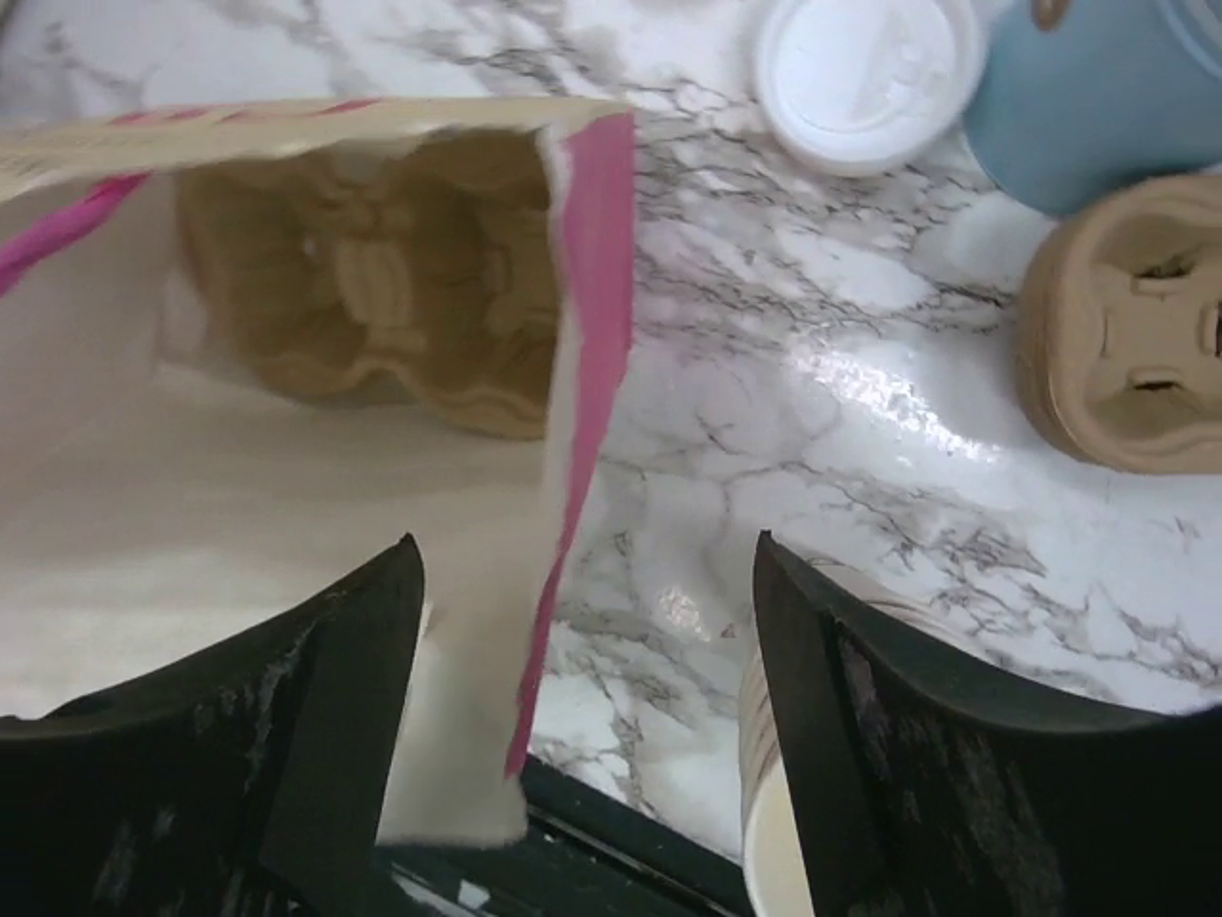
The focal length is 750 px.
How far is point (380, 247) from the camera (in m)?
0.283
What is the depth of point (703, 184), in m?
0.353
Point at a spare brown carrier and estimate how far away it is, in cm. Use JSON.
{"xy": [1137, 342], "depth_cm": 30.3}
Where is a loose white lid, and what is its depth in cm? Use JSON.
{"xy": [869, 77], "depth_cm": 31.9}
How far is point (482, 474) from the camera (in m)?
0.256
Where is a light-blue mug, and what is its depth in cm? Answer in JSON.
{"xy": [1108, 96], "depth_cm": 24.8}
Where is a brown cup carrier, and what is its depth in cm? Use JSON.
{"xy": [384, 266], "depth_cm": 28.5}
